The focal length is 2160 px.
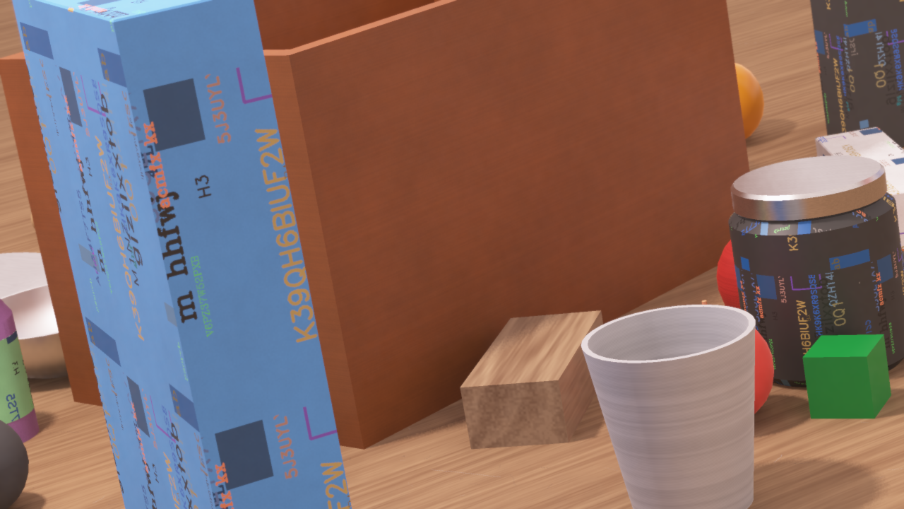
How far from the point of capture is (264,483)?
0.853 metres

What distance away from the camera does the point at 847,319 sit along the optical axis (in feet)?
3.721

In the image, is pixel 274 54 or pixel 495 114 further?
pixel 495 114

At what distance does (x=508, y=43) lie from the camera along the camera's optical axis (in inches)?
49.08

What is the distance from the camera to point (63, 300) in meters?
1.330

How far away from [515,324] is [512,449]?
114 millimetres

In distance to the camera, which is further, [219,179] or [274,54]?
[274,54]

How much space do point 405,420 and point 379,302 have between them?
70mm

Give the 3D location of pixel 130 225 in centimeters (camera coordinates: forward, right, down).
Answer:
(85.7, -12.8, -1.1)

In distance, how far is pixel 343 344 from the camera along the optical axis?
1.164 meters

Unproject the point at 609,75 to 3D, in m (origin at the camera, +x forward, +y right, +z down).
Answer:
(1.315, 0.096, -0.109)

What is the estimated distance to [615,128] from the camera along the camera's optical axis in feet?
4.338

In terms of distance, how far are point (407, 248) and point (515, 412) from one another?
0.390ft

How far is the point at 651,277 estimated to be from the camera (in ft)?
4.449

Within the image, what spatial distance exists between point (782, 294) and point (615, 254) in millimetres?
205

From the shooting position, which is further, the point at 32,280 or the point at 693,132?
the point at 32,280

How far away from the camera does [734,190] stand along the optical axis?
3.799ft
